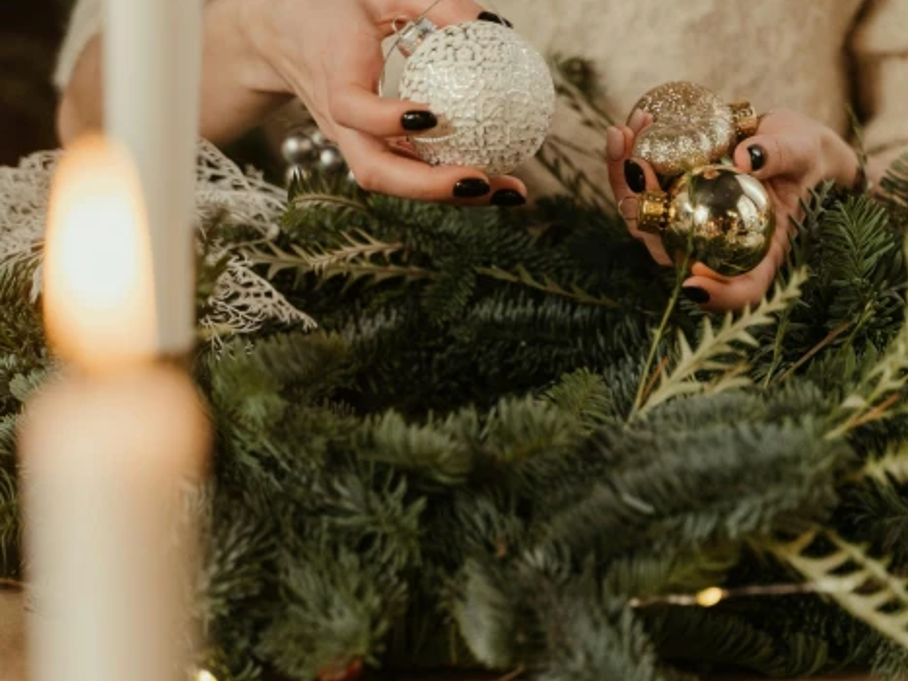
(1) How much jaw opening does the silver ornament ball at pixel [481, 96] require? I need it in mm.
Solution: 68 mm
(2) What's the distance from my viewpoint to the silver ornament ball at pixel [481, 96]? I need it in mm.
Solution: 944 mm
